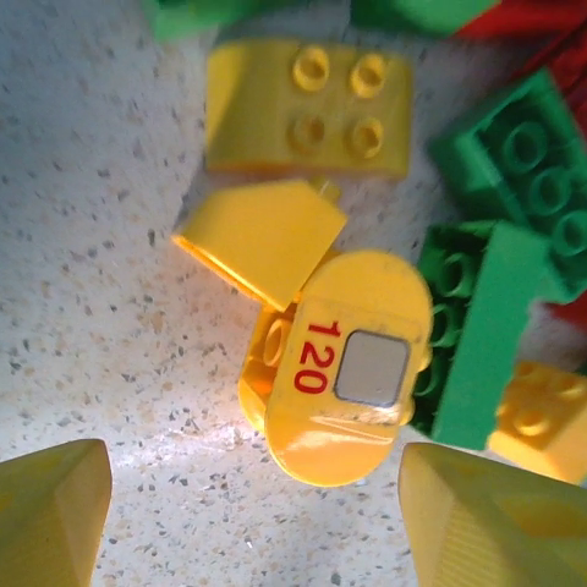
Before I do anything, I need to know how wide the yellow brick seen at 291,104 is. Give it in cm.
3.2 cm
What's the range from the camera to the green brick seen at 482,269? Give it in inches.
5.1 in
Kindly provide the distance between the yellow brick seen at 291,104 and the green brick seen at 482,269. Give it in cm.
6.8 cm
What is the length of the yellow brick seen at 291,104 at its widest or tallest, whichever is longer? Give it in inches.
2.3 in
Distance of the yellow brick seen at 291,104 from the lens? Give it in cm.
12.3 cm
